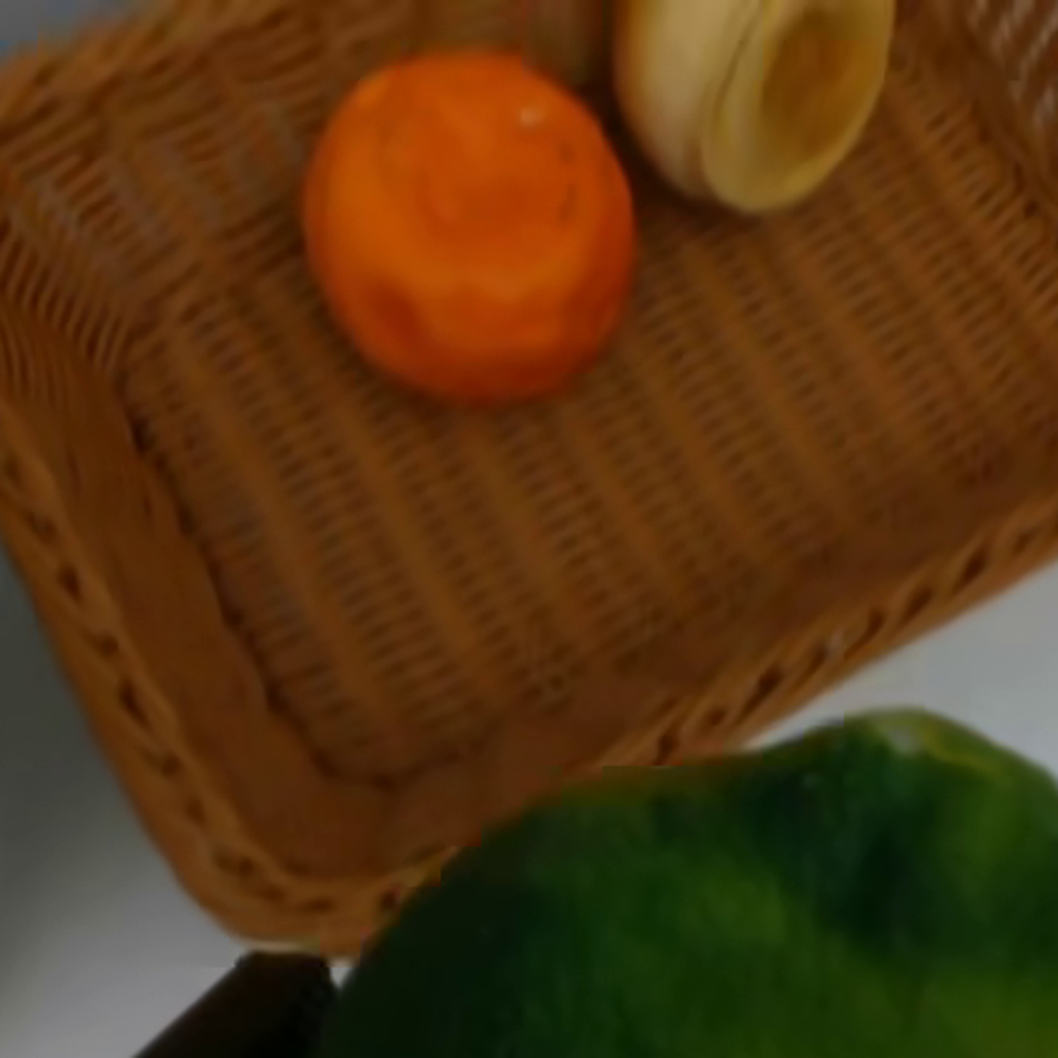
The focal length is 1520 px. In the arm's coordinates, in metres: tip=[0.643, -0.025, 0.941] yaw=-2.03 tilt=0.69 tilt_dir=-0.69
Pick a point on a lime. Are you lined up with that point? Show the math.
Lime: pixel (769, 993)
Going straight down, the gripper lands at: (737, 987)
Offset right in the image: about -0.008 m (measured parallel to the ground, though from here the point appears right of the landing spot)
Offset up in the image: about 0.000 m
Image right, in the arm's axes = (cos(yaw), sin(yaw)) = (cos(-2.03), sin(-2.03)) = (-0.443, -0.896)
Image up, in the arm's axes = (-sin(yaw), cos(yaw)) = (0.896, -0.443)
Move = offset right * image right + offset up * image up = -0.008 * (-0.443, -0.896) + 0.000 * (0.896, -0.443) = (0.004, 0.007) m
Target = tip + move = (0.643, -0.025) + (0.004, 0.007) = (0.647, -0.018) m
Length of the move = sqrt(0.004^2 + 0.007^2) = 0.008 m
Lined up (within 0.02 m)? 0.008 < 0.02, so yes
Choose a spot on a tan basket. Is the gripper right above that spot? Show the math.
Tan basket: pixel (102, 656)
Going straight down, the gripper lands at: (737, 987)
Offset right in the image: about -0.084 m
Offset up in the image: about 0.066 m
Image right, in the arm's axes = (cos(yaw), sin(yaw)) = (cos(-2.03), sin(-2.03)) = (-0.443, -0.896)
Image up, in the arm's axes = (-sin(yaw), cos(yaw)) = (0.896, -0.443)
Move = offset right * image right + offset up * image up = -0.084 * (-0.443, -0.896) + 0.066 * (0.896, -0.443) = (0.096, 0.046) m
Target = tip + move = (0.643, -0.025) + (0.096, 0.046) = (0.739, 0.021) m
Length of the move = sqrt(0.096^2 + 0.046^2) = 0.106 m
Lined up (within 0.02 m)? 0.106 >= 0.02, so no
